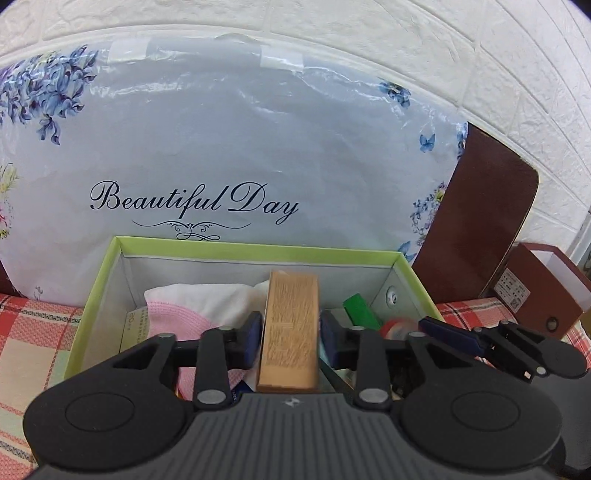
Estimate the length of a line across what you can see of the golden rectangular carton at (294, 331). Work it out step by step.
Physical span ≈ 2.6 cm
Edges: (263, 330), (318, 333)
Span in the image = √((318 − 263)² + (333 − 330)²) = 55 px
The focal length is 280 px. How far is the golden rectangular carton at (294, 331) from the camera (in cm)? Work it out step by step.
Distance = focal length × physical span ÷ span in the image = 280 × 2.6 ÷ 55 = 13.2 cm
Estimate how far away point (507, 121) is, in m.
0.228
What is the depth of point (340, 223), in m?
0.241
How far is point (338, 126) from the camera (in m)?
0.188
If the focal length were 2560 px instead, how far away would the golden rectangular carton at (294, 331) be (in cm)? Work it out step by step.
Distance = focal length × physical span ÷ span in the image = 2560 × 2.6 ÷ 55 = 121.0 cm
